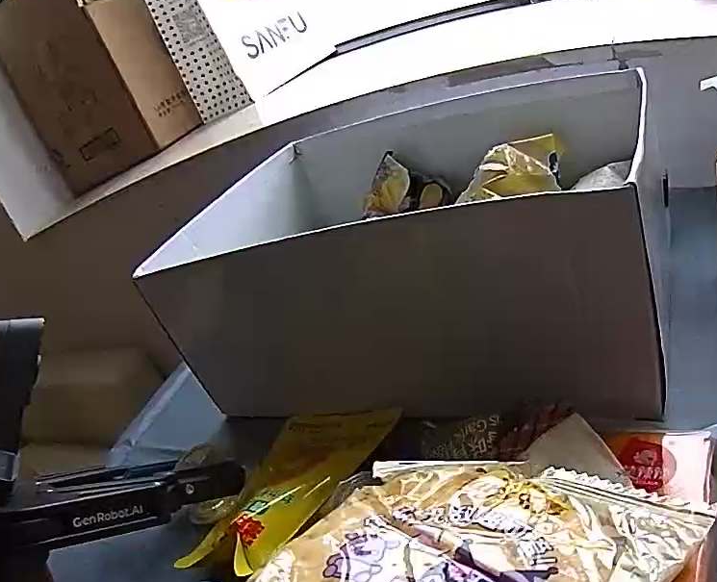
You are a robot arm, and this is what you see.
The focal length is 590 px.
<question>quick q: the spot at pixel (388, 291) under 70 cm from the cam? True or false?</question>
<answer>True.</answer>
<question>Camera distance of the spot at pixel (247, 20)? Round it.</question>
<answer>0.91 m.</answer>
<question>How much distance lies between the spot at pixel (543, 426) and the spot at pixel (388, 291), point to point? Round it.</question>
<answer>0.09 m.</answer>
